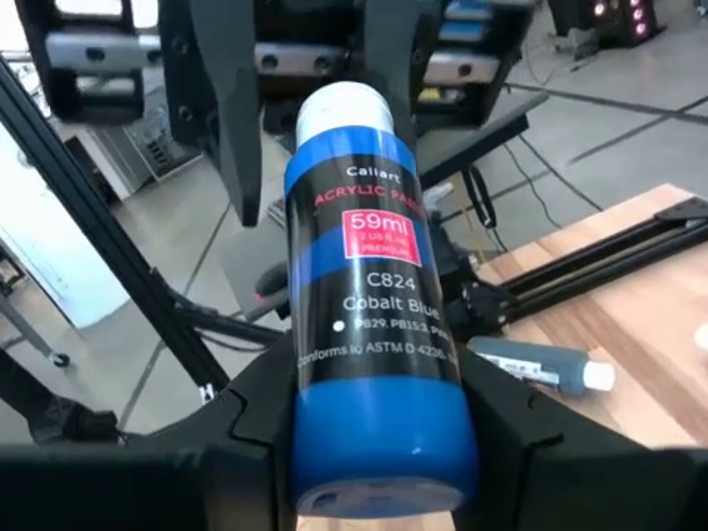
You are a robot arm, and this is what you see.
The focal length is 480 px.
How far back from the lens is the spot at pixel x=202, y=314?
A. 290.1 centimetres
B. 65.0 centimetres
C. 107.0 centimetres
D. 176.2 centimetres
B
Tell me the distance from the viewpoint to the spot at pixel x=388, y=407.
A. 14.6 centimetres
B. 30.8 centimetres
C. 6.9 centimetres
C
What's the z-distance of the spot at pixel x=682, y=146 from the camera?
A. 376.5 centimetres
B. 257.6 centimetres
B
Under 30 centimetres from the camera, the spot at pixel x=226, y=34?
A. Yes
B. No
A
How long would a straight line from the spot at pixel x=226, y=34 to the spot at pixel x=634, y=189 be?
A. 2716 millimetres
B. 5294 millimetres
A
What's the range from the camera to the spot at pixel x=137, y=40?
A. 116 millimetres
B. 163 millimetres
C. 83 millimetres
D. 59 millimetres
B
